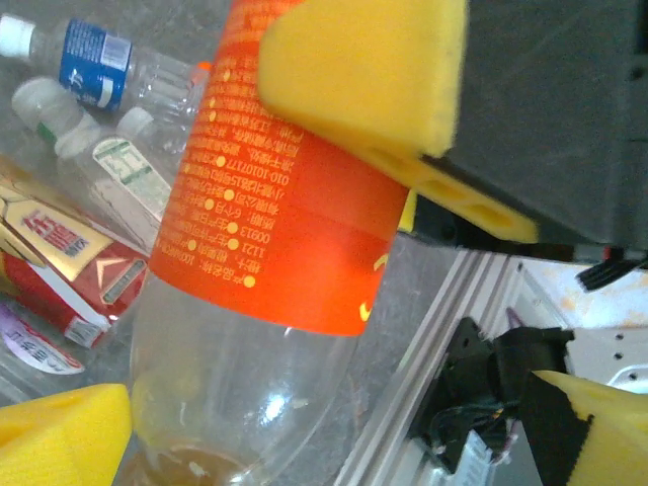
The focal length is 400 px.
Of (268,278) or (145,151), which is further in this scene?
(145,151)

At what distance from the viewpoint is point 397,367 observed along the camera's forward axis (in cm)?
45.0

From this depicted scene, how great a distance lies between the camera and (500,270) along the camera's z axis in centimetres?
65.5

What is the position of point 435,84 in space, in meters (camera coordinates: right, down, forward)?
(0.018, -0.025, 0.062)

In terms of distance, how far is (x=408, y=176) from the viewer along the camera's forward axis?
0.253ft

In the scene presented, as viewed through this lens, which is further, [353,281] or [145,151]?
[145,151]

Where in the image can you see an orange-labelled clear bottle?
[289, 203]

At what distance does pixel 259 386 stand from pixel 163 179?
0.262m

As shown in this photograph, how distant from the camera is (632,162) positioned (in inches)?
2.83

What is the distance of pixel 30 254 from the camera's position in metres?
0.237

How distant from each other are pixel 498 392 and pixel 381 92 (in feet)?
1.364

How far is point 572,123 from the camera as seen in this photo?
0.067 metres

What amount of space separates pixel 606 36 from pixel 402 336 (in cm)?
43.4

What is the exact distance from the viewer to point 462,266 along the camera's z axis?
60.0 centimetres

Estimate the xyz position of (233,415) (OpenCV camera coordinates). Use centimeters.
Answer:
(-1.8, 3.7, 8.5)

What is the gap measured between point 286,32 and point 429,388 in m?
0.458

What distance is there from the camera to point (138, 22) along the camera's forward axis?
432mm

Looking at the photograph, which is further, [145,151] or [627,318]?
[627,318]
